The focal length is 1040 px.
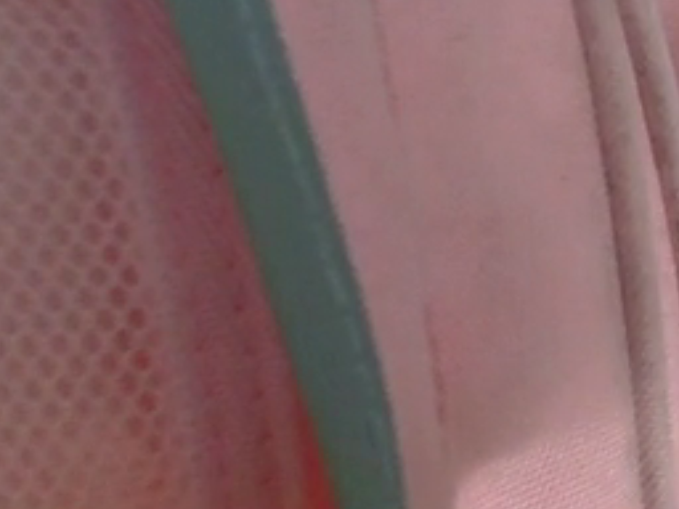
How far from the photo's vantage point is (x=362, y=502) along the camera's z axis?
87 mm

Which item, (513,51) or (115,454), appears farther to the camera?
(513,51)

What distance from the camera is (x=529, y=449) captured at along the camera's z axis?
0.11 metres

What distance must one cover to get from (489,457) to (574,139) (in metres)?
0.04

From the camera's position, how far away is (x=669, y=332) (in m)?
0.13

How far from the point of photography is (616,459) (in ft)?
0.39

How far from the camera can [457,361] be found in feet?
0.34

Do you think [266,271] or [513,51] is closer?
[266,271]

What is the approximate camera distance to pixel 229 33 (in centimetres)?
8.0

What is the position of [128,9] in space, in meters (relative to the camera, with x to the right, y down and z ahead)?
(-0.017, -0.020, 0.086)

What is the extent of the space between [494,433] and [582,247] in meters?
0.02

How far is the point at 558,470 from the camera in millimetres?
114

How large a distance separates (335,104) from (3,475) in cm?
4.1

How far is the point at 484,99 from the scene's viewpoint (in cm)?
10.7

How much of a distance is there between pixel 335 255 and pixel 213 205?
0.01m

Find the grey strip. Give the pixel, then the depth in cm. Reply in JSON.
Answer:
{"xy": [258, 157], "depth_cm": 8.2}

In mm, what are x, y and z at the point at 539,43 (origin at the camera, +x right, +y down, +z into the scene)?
(22, -23, 112)

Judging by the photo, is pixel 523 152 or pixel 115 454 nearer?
pixel 115 454
